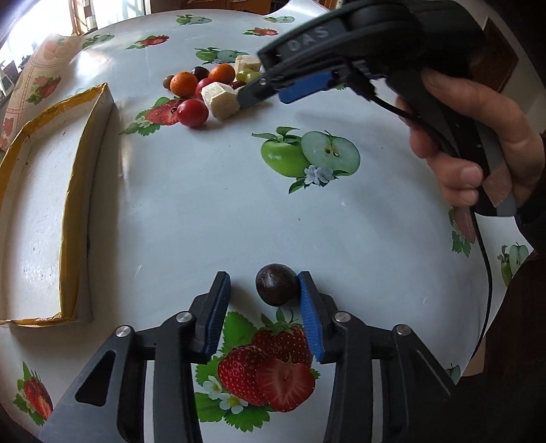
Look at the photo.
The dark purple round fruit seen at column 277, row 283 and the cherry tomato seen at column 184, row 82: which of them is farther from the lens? the cherry tomato
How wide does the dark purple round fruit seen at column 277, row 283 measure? 2.4 cm
